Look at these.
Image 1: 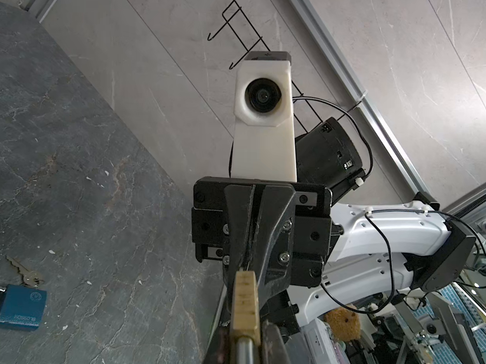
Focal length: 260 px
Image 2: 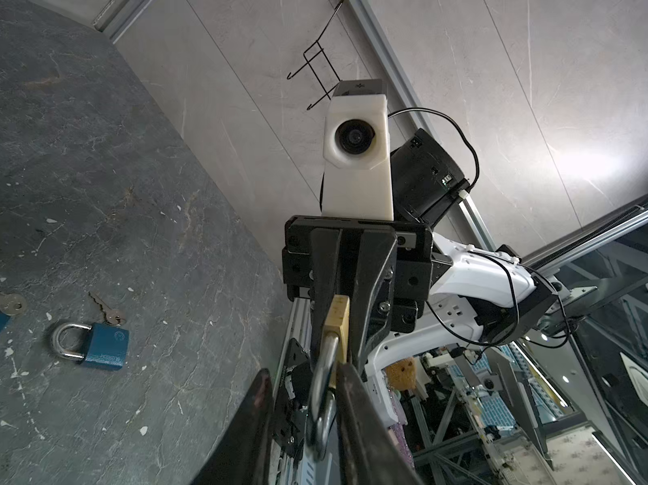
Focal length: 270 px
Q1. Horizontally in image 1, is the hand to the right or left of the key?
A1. right

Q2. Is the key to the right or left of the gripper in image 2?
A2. left

